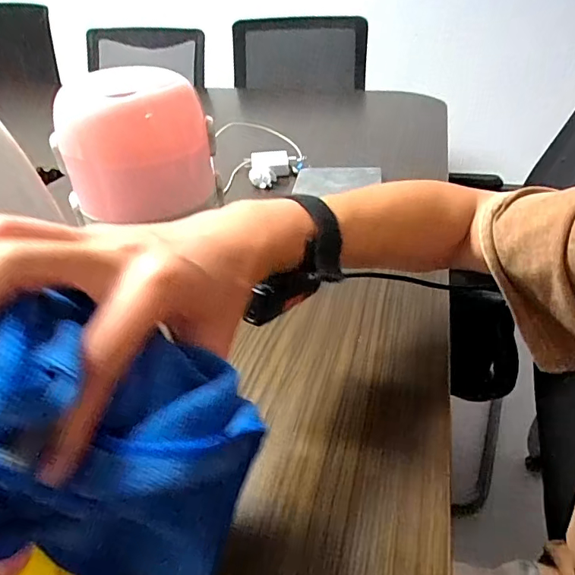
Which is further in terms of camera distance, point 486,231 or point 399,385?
point 399,385

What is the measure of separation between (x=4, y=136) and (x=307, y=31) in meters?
1.446

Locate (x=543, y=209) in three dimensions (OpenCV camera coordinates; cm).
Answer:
(18.5, -5.6, 32.3)

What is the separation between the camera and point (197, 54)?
1521 millimetres

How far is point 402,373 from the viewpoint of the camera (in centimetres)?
43.3

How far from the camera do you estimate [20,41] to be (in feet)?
5.415

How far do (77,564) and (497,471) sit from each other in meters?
1.247

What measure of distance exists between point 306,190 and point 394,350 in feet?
1.222

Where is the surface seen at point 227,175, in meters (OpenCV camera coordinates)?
(-0.115, -0.216, 0.881)

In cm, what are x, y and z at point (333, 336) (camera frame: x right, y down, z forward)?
(4.6, 4.7, 45.0)

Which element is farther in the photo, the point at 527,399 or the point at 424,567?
the point at 527,399

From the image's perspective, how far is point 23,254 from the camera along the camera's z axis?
0.624 feet

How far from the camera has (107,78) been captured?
1.674ft

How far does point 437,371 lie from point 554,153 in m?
0.785

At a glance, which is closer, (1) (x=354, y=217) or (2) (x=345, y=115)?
(1) (x=354, y=217)

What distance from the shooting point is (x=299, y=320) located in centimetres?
45.1

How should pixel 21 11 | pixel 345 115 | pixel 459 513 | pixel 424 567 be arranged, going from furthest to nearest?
1. pixel 21 11
2. pixel 345 115
3. pixel 459 513
4. pixel 424 567

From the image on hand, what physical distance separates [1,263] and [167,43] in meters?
1.622

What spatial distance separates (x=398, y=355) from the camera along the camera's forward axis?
44.7cm

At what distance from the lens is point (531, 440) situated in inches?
47.18

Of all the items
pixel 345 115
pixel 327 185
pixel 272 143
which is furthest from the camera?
pixel 345 115

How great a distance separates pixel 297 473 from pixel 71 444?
194 mm

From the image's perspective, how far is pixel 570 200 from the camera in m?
0.304
